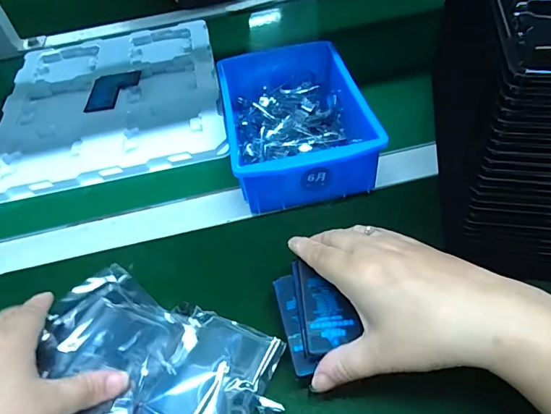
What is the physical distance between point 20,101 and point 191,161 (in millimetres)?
295

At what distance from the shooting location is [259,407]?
0.28 m

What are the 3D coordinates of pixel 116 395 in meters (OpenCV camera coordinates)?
(-0.102, 0.121, 0.272)

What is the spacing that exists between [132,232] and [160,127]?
160 millimetres

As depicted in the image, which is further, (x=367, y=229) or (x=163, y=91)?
(x=163, y=91)

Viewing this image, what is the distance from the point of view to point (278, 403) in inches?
11.04

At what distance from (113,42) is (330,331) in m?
0.59

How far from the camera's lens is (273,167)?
1.170ft

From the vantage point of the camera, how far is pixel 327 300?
0.943 feet

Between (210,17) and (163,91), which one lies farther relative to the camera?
(210,17)

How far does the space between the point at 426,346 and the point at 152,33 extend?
0.63 m

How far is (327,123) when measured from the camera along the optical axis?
1.413 feet

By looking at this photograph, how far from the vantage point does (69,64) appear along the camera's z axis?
0.66m

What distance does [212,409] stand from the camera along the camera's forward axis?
0.28 metres

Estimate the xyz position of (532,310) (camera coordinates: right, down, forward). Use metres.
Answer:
(0.124, 0.050, 0.204)

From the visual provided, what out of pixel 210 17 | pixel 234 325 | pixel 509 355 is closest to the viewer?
pixel 509 355

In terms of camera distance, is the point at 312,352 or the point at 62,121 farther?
the point at 62,121

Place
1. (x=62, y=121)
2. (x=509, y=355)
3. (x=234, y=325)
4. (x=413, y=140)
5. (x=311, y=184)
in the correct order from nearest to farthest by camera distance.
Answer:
(x=509, y=355), (x=234, y=325), (x=311, y=184), (x=413, y=140), (x=62, y=121)

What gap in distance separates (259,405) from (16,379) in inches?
5.66

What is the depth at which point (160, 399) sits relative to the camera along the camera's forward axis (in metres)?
0.28

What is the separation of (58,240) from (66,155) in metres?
0.13

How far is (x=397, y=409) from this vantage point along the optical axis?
0.894ft

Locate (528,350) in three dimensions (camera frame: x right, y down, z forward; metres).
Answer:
(0.119, 0.067, 0.198)
